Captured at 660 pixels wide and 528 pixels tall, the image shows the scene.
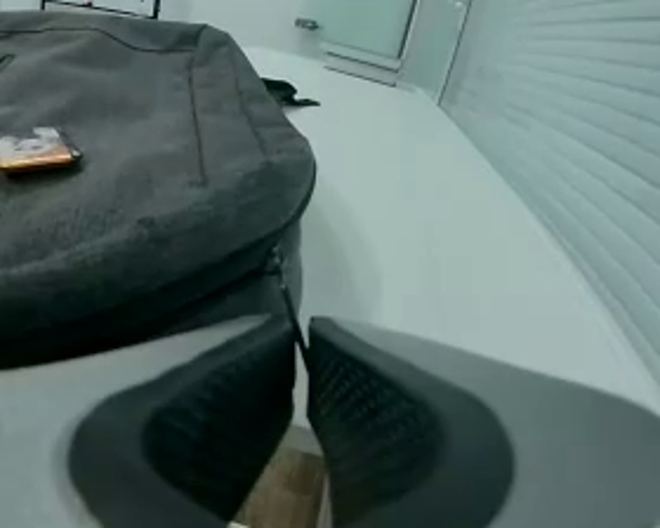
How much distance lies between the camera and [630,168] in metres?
0.256

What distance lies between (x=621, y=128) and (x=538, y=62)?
0.219 m

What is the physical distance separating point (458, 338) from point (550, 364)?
54mm

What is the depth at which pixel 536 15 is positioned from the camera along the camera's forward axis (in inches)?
16.35

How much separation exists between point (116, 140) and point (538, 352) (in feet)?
0.906

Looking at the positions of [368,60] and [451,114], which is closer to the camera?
[451,114]

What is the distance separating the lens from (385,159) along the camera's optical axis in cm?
38.8

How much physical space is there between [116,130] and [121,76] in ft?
0.337

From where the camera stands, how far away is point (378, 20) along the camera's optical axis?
2.355m

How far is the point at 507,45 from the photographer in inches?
20.13

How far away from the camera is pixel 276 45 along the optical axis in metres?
2.576

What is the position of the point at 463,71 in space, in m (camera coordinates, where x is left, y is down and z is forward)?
(-0.328, -0.433, 0.732)

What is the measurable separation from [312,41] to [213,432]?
3059mm

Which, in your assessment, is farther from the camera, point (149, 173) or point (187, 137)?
point (187, 137)

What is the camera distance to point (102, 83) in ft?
0.768

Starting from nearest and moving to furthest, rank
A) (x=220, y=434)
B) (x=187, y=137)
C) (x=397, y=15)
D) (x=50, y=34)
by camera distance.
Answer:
(x=220, y=434), (x=187, y=137), (x=50, y=34), (x=397, y=15)

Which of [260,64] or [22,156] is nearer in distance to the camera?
[22,156]

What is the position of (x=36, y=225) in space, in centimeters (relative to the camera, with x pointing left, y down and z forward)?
(11.7, -0.7, 12.0)

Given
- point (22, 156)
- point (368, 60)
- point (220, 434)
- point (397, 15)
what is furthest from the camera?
point (397, 15)

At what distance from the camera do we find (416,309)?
0.655 feet

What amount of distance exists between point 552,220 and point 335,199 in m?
0.258

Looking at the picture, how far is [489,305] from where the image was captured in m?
0.216

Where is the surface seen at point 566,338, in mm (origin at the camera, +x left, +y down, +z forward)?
(-140, 52, 204)
